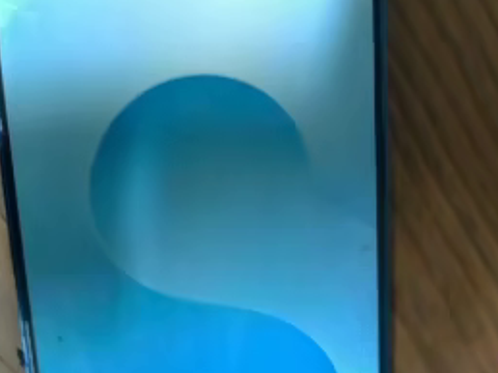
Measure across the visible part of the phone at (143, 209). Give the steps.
Physical size ≈ 7.7 cm
Edges: (9, 212), (387, 204)
Size in pixels = √((387 − 9)² + (212 − 204)²) = 378 px
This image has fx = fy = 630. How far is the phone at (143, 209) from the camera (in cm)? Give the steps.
Distance = focal length × physical size ÷ size in pixels = 630 × 7.7 ÷ 378 = 12.8 cm
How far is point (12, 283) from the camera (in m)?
0.128
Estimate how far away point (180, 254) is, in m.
0.126
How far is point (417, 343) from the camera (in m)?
0.147
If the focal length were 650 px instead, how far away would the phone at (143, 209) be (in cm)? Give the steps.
Distance = focal length × physical size ÷ size in pixels = 650 × 7.7 ÷ 378 = 13.2 cm
